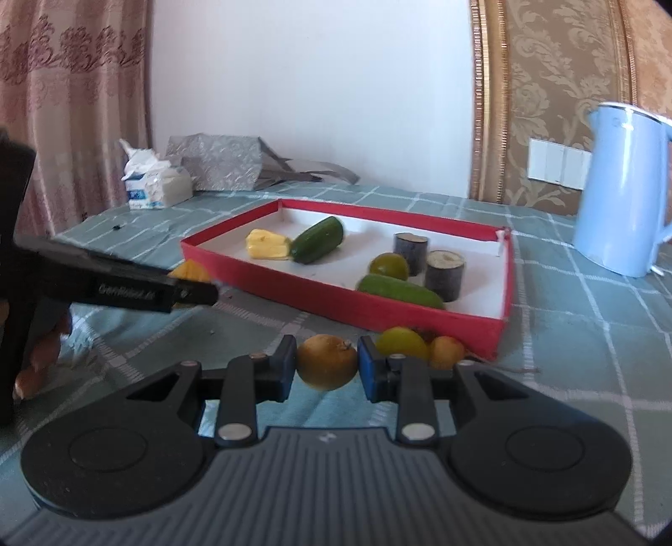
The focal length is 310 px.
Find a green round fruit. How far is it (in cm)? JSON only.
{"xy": [401, 342], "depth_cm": 17.3}
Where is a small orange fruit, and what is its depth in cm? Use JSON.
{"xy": [447, 352], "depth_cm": 17.5}
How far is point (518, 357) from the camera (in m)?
0.19
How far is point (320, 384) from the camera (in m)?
0.12
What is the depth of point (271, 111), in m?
0.88
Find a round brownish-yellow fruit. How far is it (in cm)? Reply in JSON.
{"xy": [326, 366], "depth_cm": 12.0}
